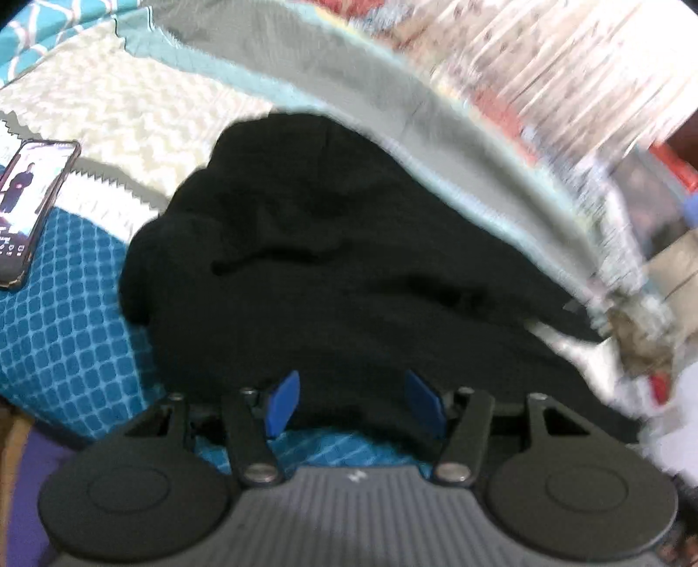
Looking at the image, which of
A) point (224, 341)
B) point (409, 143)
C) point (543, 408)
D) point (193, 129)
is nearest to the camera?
point (543, 408)

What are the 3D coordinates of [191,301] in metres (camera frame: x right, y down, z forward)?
(-0.094, -0.001, 0.166)

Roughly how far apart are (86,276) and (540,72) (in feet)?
5.01

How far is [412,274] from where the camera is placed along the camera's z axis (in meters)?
0.31

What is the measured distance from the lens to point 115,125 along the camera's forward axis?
0.21 metres

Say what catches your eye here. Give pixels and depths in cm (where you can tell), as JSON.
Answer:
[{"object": "black pants", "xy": [331, 261], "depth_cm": 27.0}, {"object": "phone", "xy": [31, 209]}]

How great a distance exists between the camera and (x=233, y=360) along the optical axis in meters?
0.17

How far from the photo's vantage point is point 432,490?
54 mm

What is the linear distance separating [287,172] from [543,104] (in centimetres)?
135.1

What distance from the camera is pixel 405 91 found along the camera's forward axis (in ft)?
1.82

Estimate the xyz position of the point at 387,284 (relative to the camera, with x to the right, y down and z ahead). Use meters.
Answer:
(0.024, -0.016, 0.290)

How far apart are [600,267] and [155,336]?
108.3 cm

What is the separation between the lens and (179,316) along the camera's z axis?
158 millimetres

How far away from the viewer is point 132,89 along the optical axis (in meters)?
0.24

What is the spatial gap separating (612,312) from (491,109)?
2.443 ft

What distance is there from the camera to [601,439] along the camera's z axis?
60 millimetres

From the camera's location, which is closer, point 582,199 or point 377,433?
point 377,433

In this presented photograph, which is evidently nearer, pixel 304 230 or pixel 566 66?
pixel 304 230
